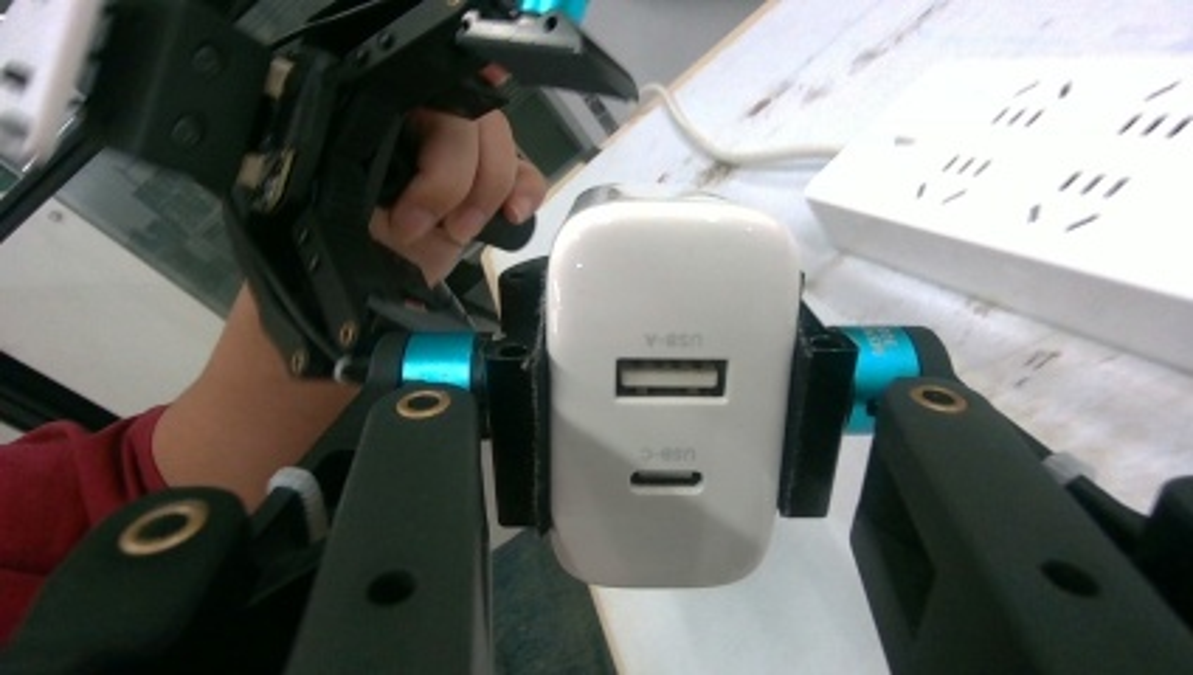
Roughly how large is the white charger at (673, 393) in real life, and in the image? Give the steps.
True size ~ 5.7 cm
Endpoints: (673, 198), (673, 586)
Size in pixels = 586 - 198 = 388 px
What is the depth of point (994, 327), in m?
0.200
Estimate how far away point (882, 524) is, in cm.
7.6
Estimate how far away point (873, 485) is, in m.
0.078
